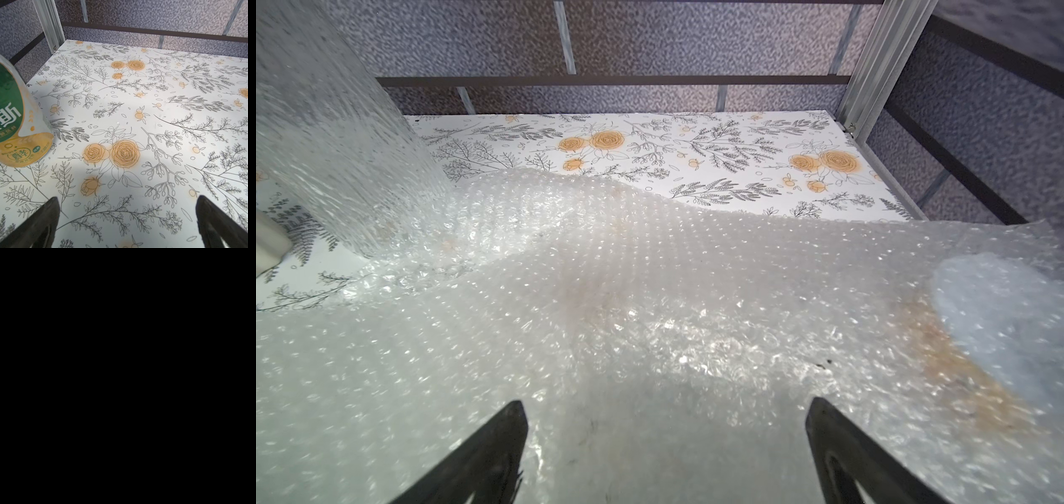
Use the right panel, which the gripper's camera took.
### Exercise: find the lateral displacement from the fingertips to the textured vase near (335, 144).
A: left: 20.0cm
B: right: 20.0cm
A

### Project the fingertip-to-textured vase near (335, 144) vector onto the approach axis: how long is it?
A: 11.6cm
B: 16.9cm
A

